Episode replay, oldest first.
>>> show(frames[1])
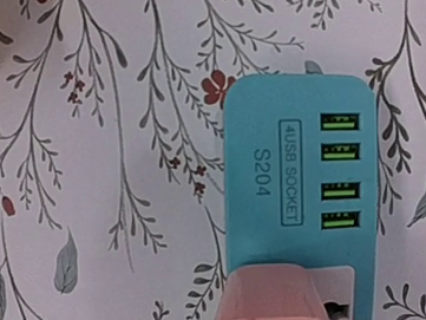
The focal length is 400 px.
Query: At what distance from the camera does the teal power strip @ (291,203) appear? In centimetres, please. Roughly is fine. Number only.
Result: 12
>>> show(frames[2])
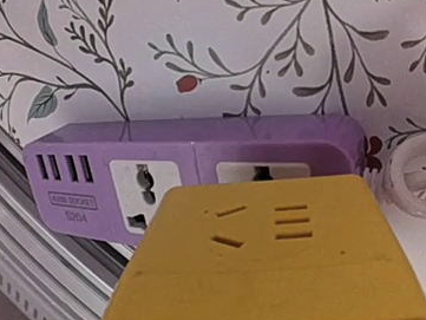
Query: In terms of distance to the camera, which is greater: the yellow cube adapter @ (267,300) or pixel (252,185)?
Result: pixel (252,185)
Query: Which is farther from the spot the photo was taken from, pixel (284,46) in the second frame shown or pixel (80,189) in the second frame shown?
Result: pixel (80,189) in the second frame shown
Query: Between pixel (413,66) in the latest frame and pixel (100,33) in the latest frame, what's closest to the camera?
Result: pixel (413,66) in the latest frame
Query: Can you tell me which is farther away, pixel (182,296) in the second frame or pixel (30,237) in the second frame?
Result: pixel (30,237) in the second frame
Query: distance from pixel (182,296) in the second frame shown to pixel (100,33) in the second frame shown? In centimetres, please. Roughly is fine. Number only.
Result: 15
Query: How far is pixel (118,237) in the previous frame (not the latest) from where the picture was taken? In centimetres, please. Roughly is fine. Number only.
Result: 15
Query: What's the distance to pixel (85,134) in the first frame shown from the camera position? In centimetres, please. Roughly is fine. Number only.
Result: 15
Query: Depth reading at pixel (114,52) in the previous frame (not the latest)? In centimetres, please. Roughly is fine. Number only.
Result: 15
